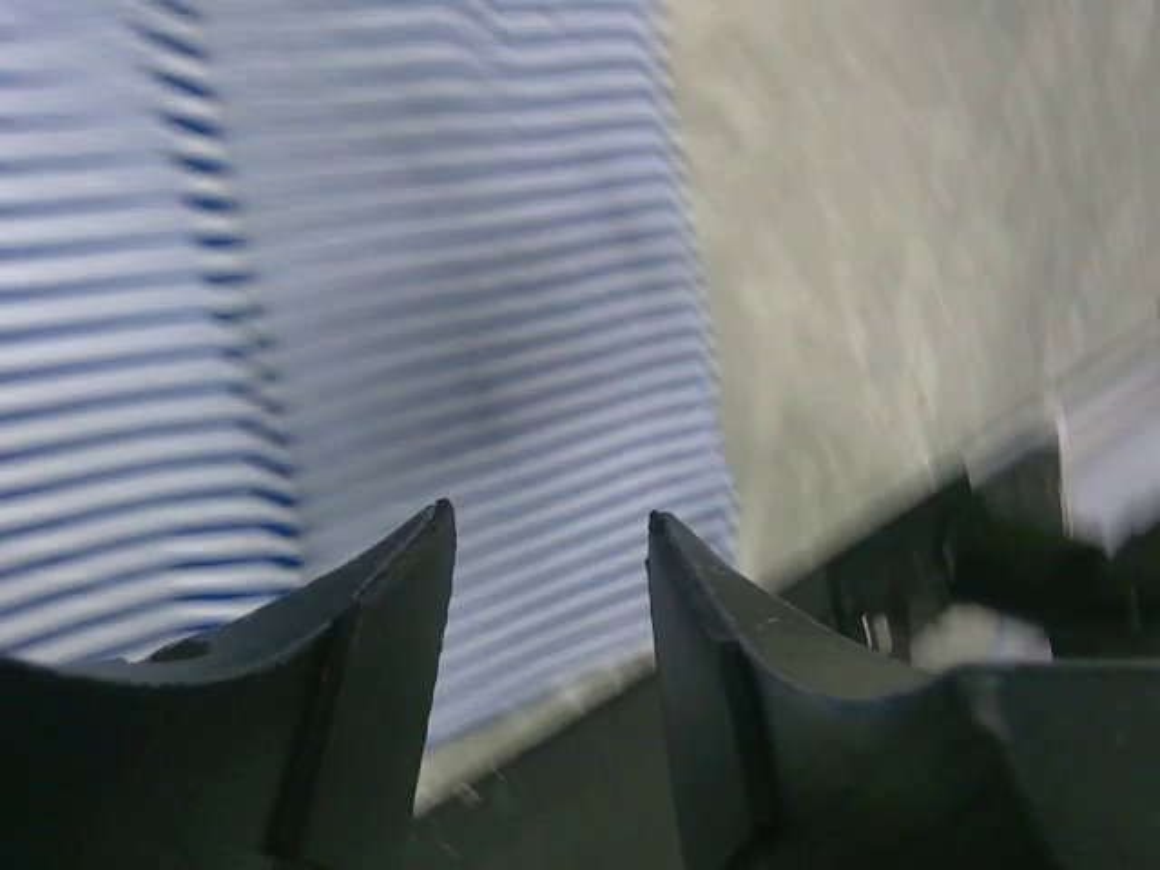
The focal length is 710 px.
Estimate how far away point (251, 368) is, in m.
0.205
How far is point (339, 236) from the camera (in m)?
0.211
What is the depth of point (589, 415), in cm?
26.7
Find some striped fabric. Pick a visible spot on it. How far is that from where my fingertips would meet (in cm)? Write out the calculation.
Where the fingertips would meet: pixel (549, 524), depth ≈ 14.9 cm
Striped fabric: pixel (457, 267), depth ≈ 23.2 cm
Forward = object depth − fingertip depth = 23.2 − 14.9 = 8.3 cm
Right of the fingertips ≈ -3.3 cm
Down from the fingertips ≈ -7.4 cm
Distance = √(forward² + right² + down²) = √(8.3² + (-3.3)² + (-7.4)²) = 11.6 cm
